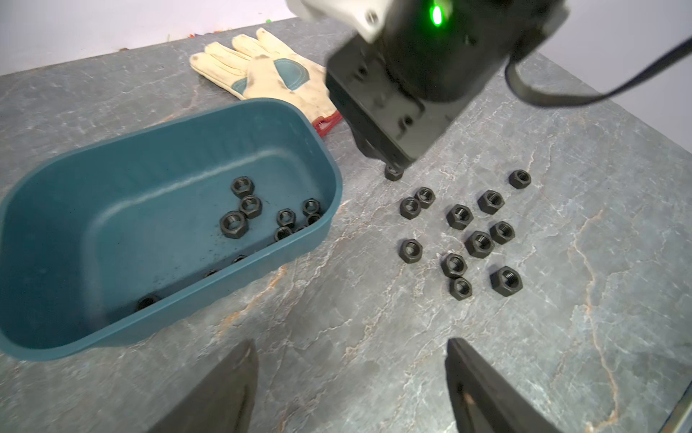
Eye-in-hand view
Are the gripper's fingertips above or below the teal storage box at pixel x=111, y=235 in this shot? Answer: below
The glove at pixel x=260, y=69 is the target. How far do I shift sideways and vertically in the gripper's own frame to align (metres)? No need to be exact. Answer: left 0.13 metres / up 0.10 metres
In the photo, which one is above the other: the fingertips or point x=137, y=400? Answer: the fingertips
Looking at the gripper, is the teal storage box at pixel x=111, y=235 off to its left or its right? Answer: left
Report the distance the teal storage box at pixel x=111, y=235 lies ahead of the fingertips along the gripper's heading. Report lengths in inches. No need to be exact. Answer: 6 inches
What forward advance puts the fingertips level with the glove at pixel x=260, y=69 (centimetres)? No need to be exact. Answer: 34 centimetres
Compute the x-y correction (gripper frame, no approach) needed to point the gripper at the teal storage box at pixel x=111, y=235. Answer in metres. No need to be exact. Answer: left 0.23 metres / down 0.04 metres
